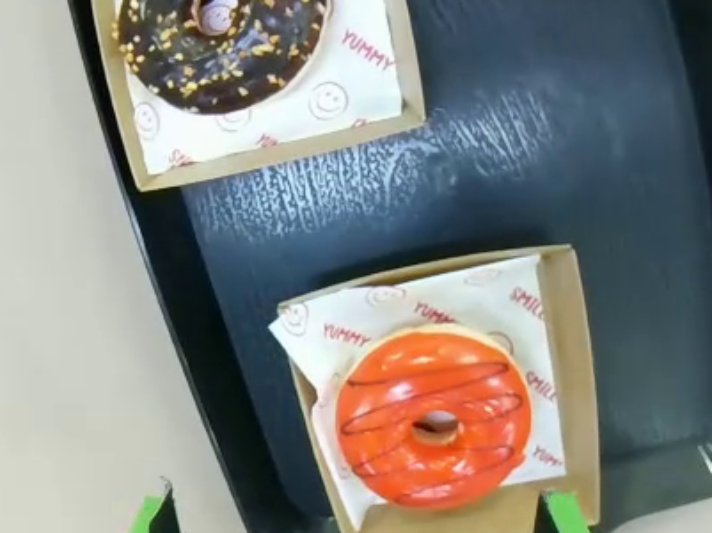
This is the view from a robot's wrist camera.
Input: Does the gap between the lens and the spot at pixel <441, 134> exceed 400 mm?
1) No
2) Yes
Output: 1) No
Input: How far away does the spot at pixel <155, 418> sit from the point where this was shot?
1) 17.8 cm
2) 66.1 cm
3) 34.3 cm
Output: 3) 34.3 cm
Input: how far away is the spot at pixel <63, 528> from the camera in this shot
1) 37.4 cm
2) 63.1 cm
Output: 1) 37.4 cm
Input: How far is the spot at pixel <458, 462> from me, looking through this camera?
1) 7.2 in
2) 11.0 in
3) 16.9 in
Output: 2) 11.0 in
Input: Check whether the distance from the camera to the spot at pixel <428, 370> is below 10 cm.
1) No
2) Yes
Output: 1) No
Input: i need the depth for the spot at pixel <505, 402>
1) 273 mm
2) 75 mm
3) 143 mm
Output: 1) 273 mm
